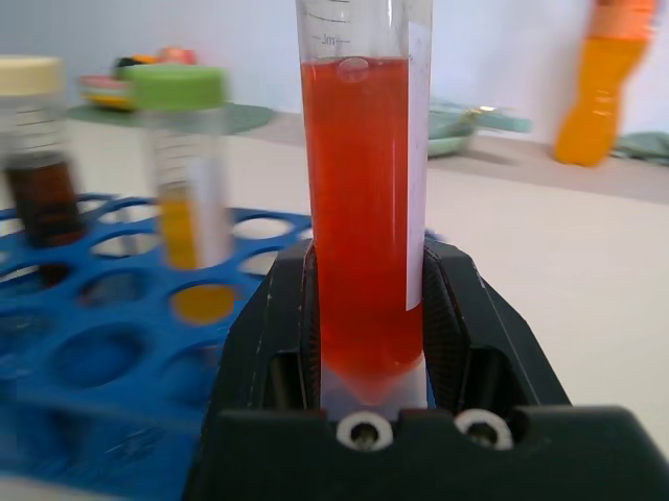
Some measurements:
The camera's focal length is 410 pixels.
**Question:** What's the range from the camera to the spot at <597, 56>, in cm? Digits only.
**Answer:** 43.9

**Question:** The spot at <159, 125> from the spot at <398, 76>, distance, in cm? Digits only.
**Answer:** 9.2

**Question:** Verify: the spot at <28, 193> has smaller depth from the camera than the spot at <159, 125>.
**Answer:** no

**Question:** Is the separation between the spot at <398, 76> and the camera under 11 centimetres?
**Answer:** yes

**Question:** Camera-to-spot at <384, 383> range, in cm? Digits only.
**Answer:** 10.0

